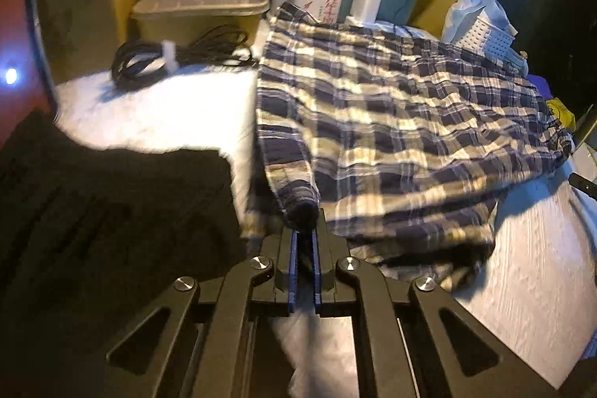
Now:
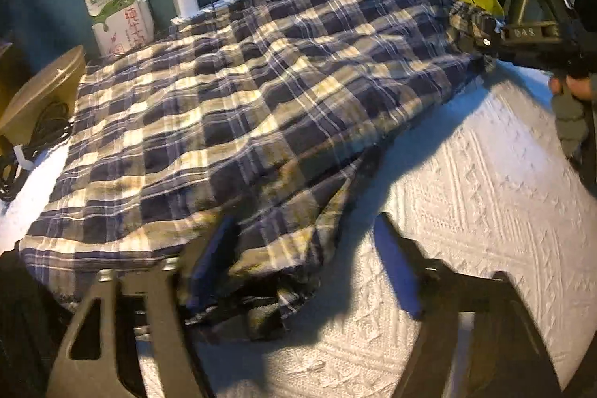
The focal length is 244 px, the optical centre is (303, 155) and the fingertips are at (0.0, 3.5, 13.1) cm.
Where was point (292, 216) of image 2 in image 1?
[481, 214]
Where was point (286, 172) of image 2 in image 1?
[480, 184]
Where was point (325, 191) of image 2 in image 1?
[490, 206]
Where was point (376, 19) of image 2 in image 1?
[506, 107]
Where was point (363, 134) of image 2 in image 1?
[508, 179]
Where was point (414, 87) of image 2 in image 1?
[528, 164]
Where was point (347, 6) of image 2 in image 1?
[494, 88]
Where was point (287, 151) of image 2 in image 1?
[481, 171]
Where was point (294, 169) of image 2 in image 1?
[484, 184]
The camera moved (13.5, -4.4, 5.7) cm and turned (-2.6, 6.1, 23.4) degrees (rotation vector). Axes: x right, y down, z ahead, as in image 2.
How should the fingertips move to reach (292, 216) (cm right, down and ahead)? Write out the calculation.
Match in image 1: (481, 214)
Lens distortion: too large to triangulate
Depth ≈ 10.9 cm
Right of the camera = (x − centre x) × depth / focal length = (292 − 303) × 10.9 / 244 = -0.5 cm
Down from the camera = (y − centre y) × depth / focal length = (216 − 155) × 10.9 / 244 = 2.7 cm
From the fingertips = (right, down, depth) − fingertips = (-0.5, 2.7, 10.9) − (0.0, 3.5, 13.1) = (-0.5, -0.8, -2.2) cm
If I closed now, would that point be between the fingertips? maybe
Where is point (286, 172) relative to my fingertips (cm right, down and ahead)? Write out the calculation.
Match in image 1: (480, 184)
Lens distortion: too large to triangulate
Depth ≈ 11.7 cm
Right of the camera = (x − centre x) × depth / focal length = (286 − 303) × 11.7 / 244 = -0.8 cm
Down from the camera = (y − centre y) × depth / focal length = (172 − 155) × 11.7 / 244 = 0.8 cm
From the fingertips = (right, down, depth) − fingertips = (-0.8, 0.8, 11.7) − (0.0, 3.5, 13.1) = (-0.8, -2.7, -1.4) cm
If I closed now, would that point be between the fingertips? no
